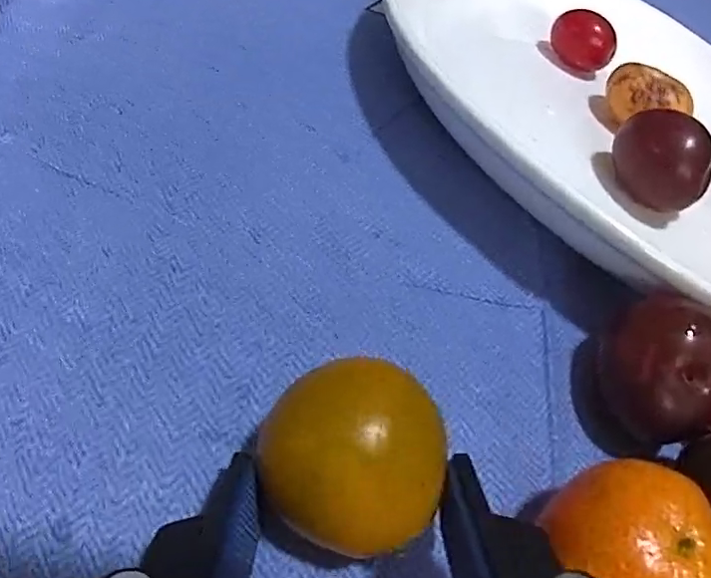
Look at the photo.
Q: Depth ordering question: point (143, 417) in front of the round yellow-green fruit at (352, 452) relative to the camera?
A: No
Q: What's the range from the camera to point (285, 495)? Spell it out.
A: Four inches
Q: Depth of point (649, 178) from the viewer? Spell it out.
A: Eight inches
